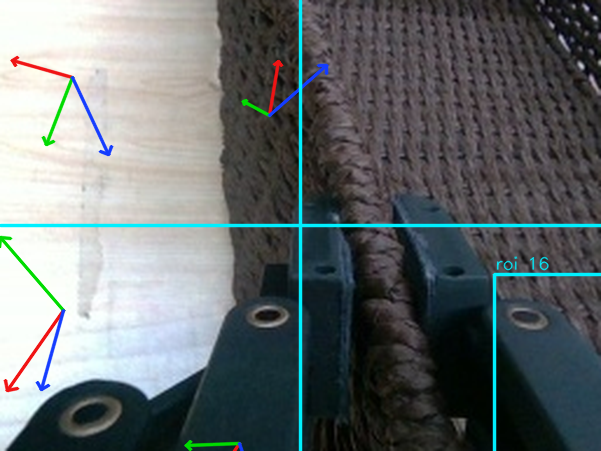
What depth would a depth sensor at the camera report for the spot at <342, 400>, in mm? 80 mm
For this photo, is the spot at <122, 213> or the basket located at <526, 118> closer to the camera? The spot at <122, 213>
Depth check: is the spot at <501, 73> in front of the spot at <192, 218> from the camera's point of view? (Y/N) N
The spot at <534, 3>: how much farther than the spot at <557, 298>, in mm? 159 mm
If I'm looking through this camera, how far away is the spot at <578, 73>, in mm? 338 mm
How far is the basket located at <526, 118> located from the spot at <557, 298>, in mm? 125 mm
